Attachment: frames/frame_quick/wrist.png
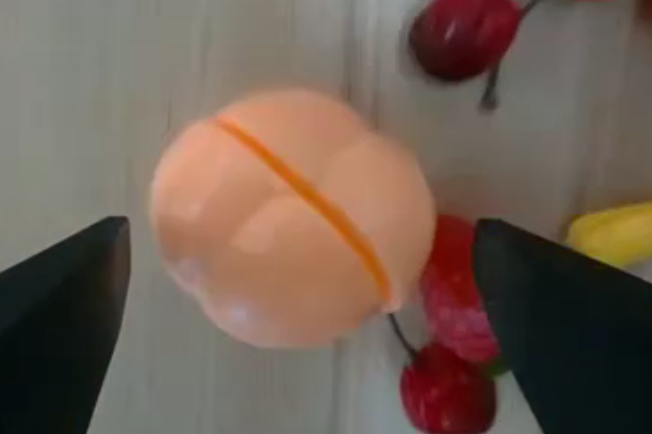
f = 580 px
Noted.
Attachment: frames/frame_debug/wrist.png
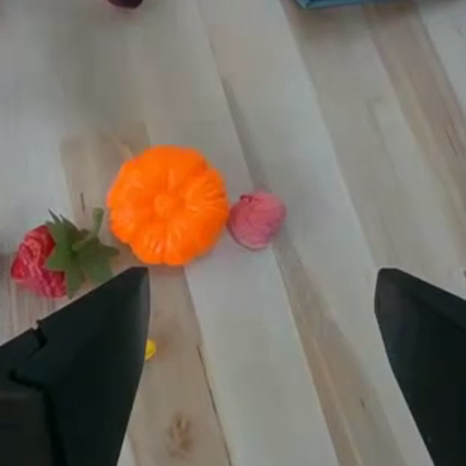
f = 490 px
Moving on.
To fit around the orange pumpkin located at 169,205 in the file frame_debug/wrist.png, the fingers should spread 2.0 inches.
